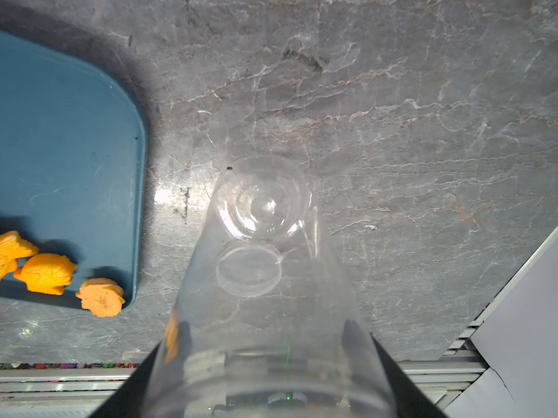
Which is farther from the spot the photo was taken from, the spot at (x=338, y=345) or the spot at (x=82, y=211)? -> spot at (x=82, y=211)
Find the depth of the spot at (x=326, y=221). I need it in millimeters. Digits only. -> 214
How far are the spot at (x=338, y=345) and the spot at (x=136, y=336) from each other? I need it in millimeters. Digits only. -> 267
Who's farther from the camera here, the spot at (x=157, y=400) or the spot at (x=219, y=20)? -> spot at (x=219, y=20)
